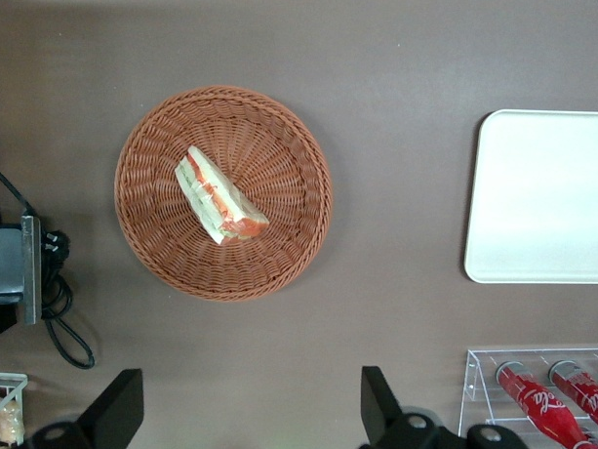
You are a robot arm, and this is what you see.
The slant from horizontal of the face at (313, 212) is 53°.
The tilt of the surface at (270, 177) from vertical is 87°.
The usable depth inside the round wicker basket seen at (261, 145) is 4.7 cm.
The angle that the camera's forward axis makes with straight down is 11°.
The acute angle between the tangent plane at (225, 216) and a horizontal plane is 23°.
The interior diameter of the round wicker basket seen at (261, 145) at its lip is 27.4 cm.
